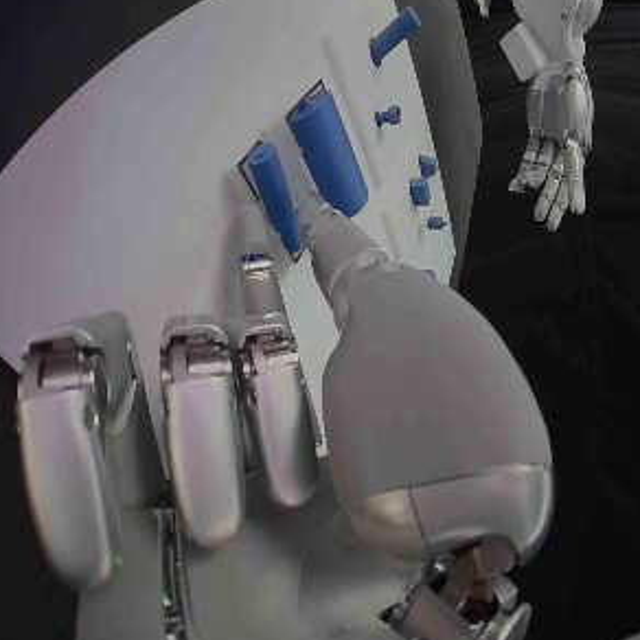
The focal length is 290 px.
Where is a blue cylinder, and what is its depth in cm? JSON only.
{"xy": [316, 123], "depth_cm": 14.6}
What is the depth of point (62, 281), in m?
0.084
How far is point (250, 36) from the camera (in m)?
0.139
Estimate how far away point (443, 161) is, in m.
0.406
